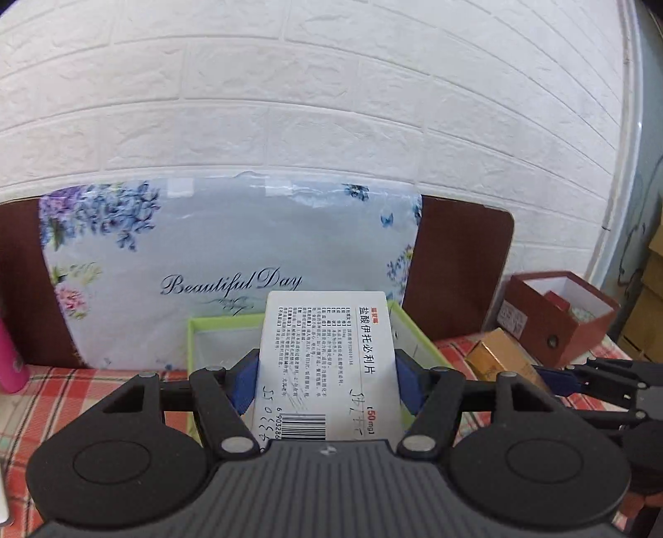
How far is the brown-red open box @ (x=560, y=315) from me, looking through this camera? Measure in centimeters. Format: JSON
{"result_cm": 41.5}

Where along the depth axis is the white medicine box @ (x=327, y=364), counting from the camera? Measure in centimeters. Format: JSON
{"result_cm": 13.0}

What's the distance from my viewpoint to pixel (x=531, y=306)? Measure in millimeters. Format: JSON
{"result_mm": 478}

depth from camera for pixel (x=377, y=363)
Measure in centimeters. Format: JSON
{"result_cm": 13.1}

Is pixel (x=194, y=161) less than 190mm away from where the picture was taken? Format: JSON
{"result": false}

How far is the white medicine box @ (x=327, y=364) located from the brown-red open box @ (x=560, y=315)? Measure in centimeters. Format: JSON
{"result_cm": 49.1}

